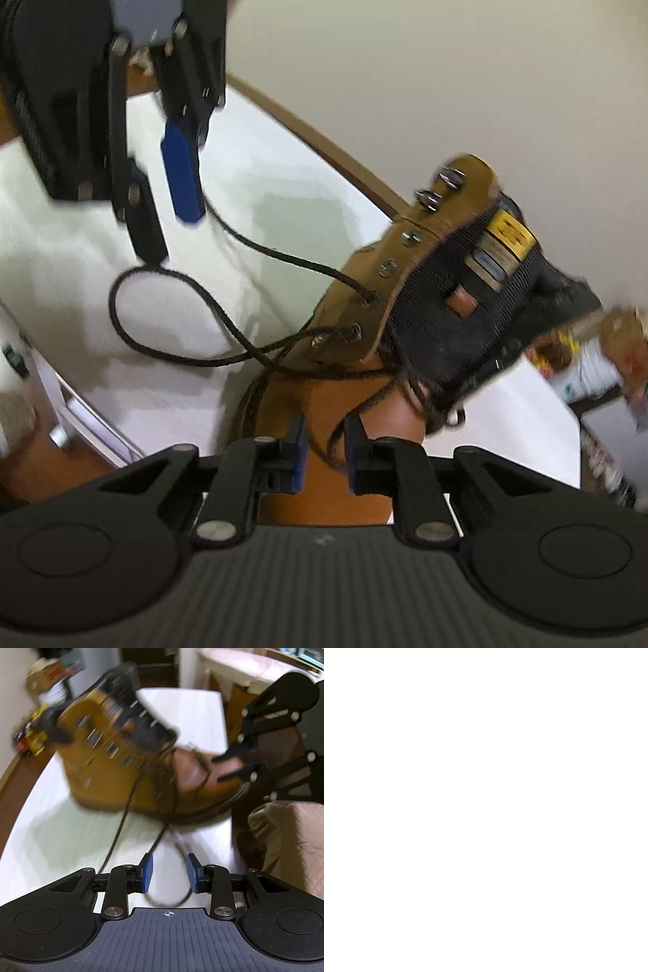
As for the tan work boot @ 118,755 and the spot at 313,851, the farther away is the spot at 313,851.
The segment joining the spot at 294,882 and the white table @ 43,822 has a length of 69.7 centimetres.
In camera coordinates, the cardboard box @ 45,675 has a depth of 125.7 centimetres.
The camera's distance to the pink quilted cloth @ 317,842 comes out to 45.5 centimetres.
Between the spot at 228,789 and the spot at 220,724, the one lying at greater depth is the spot at 220,724.
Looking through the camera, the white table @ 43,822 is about 27.3 centimetres away.
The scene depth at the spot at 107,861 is 22.8 centimetres.
